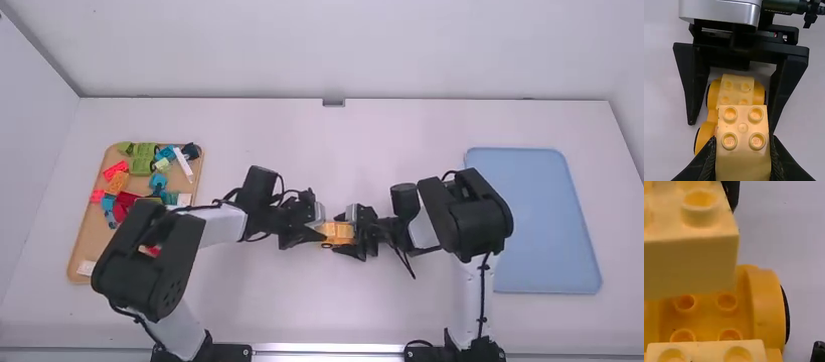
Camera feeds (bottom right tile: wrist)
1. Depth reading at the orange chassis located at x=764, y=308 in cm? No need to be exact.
9cm
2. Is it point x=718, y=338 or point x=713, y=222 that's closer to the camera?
point x=713, y=222
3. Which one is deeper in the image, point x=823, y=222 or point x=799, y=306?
point x=823, y=222
